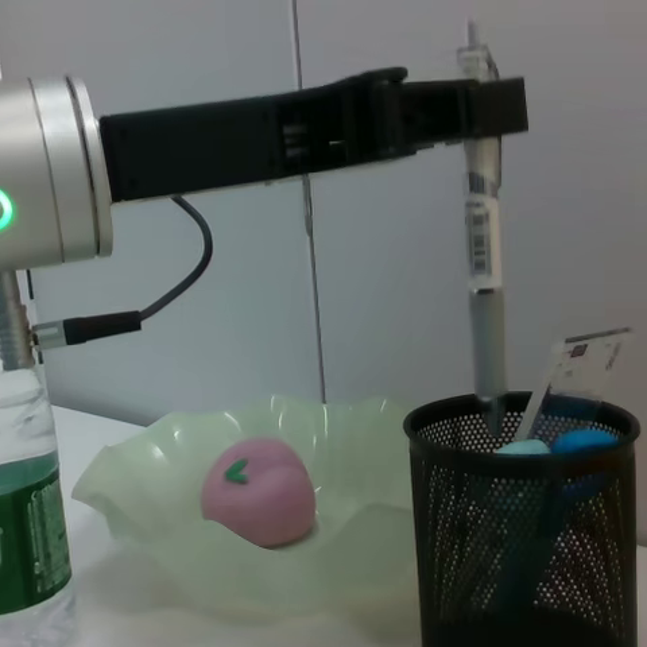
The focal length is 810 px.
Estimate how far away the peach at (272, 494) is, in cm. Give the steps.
True size ≈ 6.5 cm
Edge pixels: (214, 465), (315, 517)
Size in pixels = sqrt((315 - 214)^2 + (517 - 465)^2) = 114 px
Distance from the camera = focal length * true size / size in pixels = 810 * 6.5 / 114 = 46.2 cm
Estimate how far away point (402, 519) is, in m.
0.36
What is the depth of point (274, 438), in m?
0.48
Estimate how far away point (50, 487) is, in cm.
36.9
